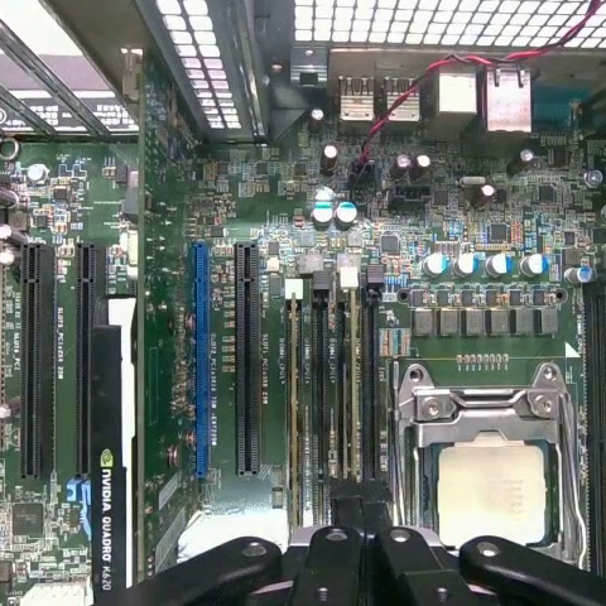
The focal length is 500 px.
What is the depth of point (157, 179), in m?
0.141
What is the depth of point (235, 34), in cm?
13.0
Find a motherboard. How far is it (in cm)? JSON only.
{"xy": [480, 227], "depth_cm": 20.8}
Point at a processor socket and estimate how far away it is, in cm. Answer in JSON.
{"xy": [486, 485], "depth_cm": 19.7}
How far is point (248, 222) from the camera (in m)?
0.203
